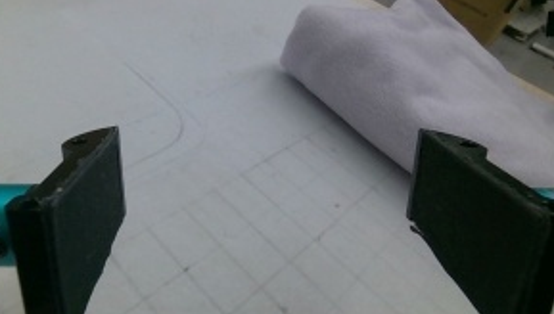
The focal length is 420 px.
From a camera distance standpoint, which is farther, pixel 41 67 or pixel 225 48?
pixel 225 48

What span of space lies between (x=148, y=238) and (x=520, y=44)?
336.2 cm

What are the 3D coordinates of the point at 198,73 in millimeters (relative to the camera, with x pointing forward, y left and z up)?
(262, 51, 54)

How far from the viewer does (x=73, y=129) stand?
0.191 metres

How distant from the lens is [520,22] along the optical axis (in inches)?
124.07

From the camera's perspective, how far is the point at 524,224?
0.072 meters

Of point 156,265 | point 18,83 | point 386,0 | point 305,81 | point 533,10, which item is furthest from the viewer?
point 533,10

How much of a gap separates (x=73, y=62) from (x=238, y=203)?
13.2cm

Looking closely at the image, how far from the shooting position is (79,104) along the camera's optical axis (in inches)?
8.06

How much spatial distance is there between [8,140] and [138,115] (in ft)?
0.211

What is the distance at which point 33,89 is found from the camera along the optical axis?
0.659 feet

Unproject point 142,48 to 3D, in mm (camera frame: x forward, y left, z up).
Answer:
(264, 89, 72)

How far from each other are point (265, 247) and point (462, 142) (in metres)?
0.103

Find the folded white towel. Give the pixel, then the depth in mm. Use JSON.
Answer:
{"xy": [434, 96], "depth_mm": 244}

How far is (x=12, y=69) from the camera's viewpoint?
0.676 feet

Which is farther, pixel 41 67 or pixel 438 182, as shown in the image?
pixel 41 67

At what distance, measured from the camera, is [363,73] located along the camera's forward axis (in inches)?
9.69

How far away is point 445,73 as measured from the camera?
0.882 ft
